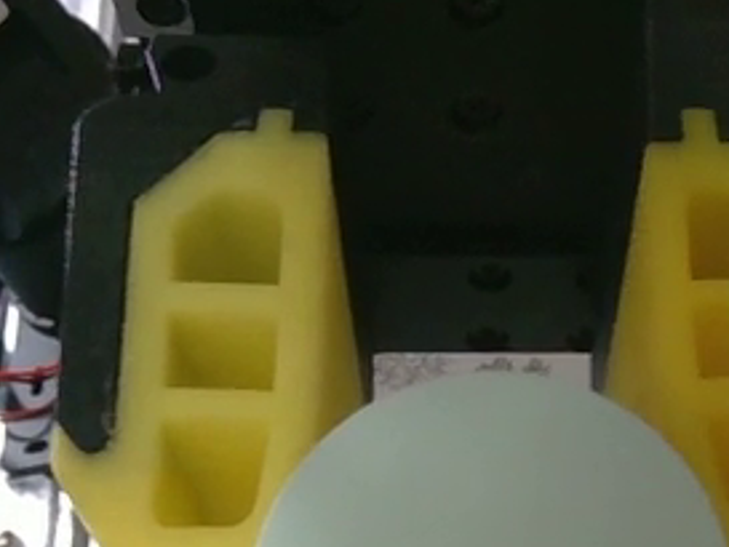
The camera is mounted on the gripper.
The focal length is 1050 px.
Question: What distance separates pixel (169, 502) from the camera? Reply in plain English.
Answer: 10.1 cm, roughly.

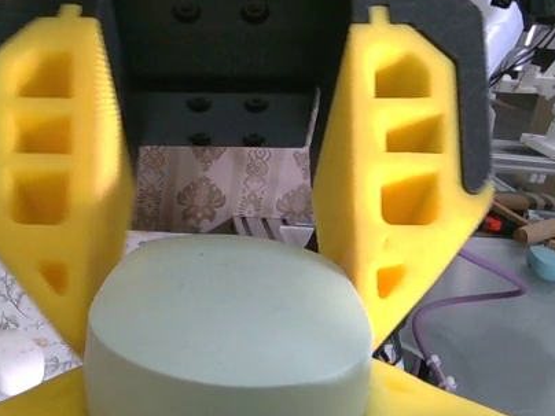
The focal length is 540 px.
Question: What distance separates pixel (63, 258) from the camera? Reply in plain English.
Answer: 8.9 cm, roughly.

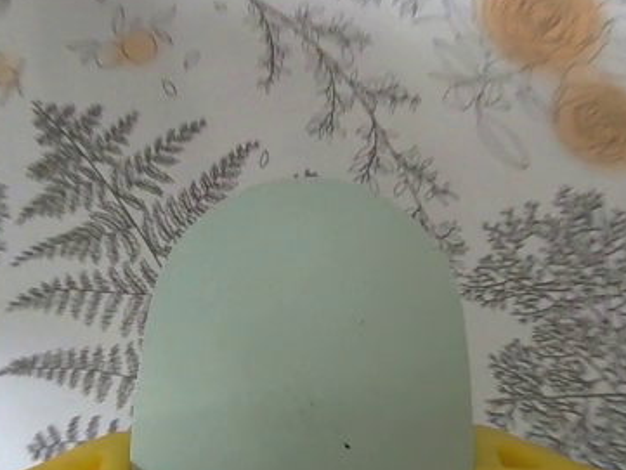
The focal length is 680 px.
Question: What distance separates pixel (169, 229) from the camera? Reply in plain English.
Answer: 19.2 cm, roughly.

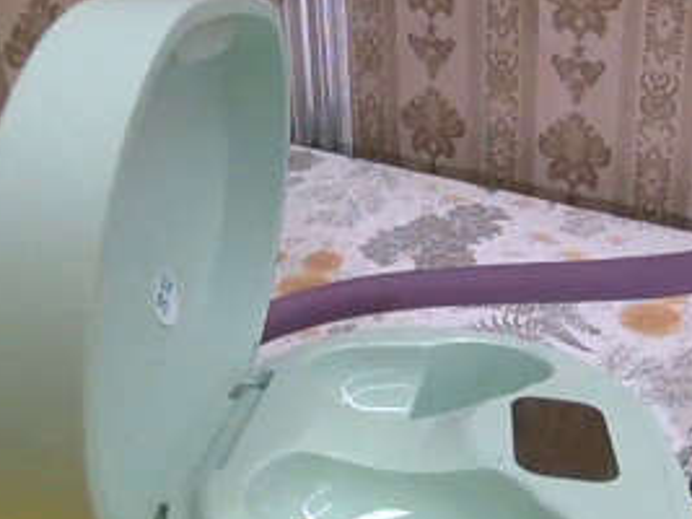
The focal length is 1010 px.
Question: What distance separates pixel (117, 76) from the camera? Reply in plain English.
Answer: 6.2 cm, roughly.

